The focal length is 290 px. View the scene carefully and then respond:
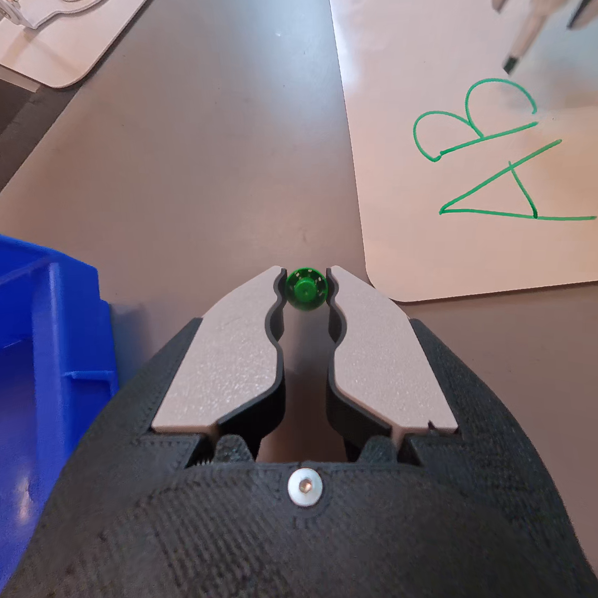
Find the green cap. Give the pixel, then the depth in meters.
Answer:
(305, 291), 0.118 meters

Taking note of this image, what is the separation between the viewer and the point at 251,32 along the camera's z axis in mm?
222

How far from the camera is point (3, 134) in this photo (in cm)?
26.3

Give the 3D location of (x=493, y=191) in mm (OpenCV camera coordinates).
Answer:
(105, -59, 151)

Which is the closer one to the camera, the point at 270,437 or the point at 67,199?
the point at 270,437

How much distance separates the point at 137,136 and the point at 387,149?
0.191 metres

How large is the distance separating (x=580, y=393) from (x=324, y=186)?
0.537 ft

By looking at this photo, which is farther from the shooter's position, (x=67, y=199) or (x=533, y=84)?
(x=67, y=199)

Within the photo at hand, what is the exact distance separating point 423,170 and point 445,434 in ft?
0.493

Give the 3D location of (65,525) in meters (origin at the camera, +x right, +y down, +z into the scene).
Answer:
(-0.039, 0.038, 0.051)

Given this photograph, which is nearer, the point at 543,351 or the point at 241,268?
the point at 543,351

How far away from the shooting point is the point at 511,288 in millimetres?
139

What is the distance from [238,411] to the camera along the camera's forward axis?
0.067 meters

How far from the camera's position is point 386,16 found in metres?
0.194

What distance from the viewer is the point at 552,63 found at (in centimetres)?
15.8

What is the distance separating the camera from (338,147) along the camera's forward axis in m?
0.180

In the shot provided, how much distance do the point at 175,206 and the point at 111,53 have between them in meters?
0.184

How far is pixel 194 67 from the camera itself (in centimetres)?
22.8

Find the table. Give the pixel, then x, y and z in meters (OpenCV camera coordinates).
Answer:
(205, 151), at (-0.067, -0.107, 0.205)
